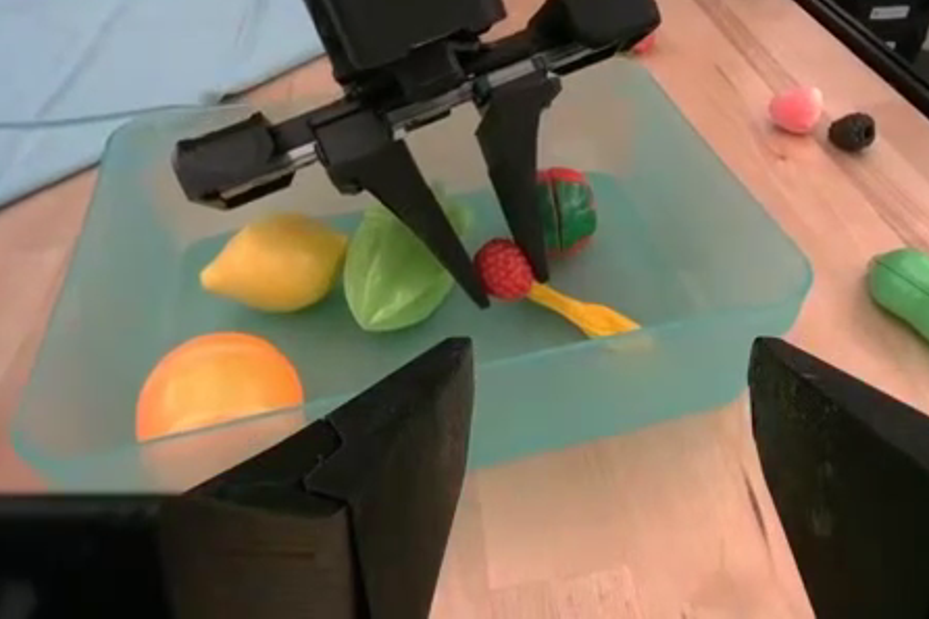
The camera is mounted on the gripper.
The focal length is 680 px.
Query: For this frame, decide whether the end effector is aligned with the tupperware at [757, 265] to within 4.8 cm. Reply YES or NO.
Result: NO
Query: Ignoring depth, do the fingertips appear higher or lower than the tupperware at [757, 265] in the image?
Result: Lower
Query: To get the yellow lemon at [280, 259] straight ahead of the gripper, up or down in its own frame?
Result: Down
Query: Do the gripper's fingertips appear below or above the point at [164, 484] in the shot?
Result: Above
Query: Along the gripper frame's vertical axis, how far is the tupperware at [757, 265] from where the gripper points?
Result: Down: 4.5 cm
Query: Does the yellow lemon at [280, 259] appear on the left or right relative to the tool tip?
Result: Left
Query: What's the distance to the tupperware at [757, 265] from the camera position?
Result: 27.8 cm
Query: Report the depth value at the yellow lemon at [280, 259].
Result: 28.3 cm
